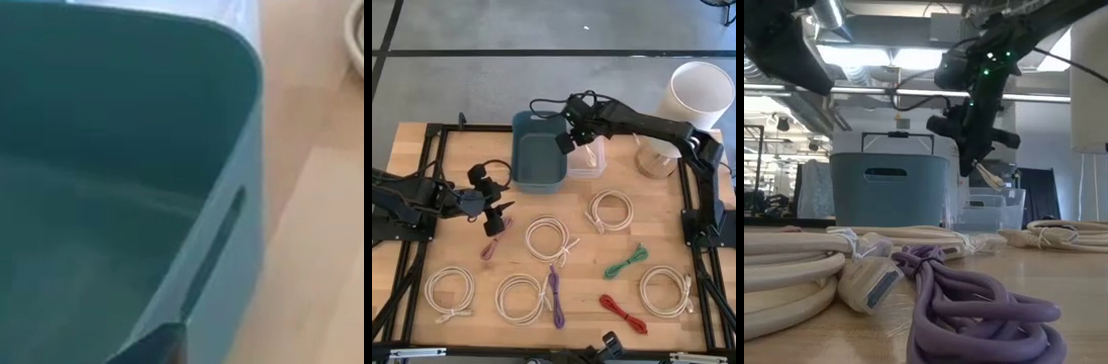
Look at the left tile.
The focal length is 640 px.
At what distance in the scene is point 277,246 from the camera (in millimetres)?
341

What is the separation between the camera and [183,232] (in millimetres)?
361

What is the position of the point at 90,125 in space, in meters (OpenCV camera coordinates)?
(-0.050, -0.031, 0.367)

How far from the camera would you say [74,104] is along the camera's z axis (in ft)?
1.18

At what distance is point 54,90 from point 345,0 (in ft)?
0.74

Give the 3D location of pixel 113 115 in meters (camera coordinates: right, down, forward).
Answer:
(-0.036, -0.035, 0.352)

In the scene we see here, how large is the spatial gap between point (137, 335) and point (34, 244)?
0.649 feet

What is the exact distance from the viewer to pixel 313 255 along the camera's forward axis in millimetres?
331

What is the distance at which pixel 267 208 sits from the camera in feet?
1.18

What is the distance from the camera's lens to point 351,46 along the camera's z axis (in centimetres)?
40.9

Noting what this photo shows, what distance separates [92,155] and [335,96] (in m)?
0.15

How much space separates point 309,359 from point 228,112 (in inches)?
4.84

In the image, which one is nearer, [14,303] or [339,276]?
[339,276]

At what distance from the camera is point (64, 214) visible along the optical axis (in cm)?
38.9

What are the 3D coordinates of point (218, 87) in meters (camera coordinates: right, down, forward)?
(0.017, -0.043, 0.299)

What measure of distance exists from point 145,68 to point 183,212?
9.1 cm

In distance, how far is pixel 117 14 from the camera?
0.990ft

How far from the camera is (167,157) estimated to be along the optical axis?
0.35 meters

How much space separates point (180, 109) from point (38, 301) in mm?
131
